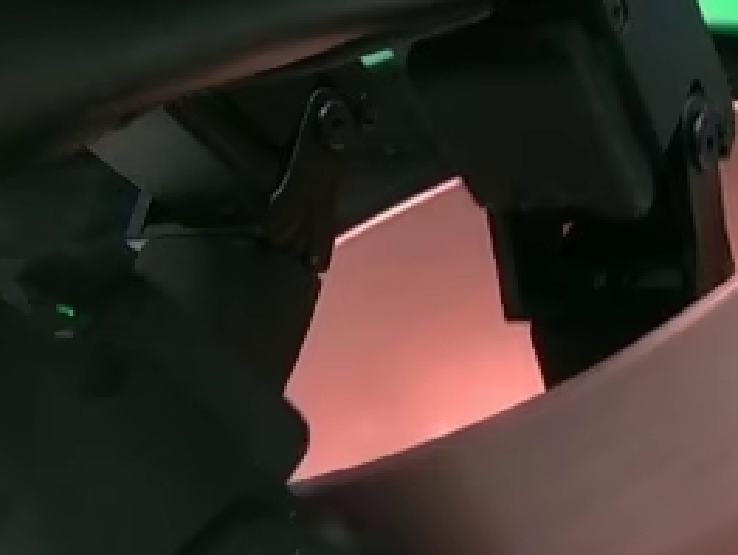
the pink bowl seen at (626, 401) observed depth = 13 centimetres.
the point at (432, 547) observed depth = 13 centimetres.
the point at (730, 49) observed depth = 81 centimetres.
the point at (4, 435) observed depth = 10 centimetres.
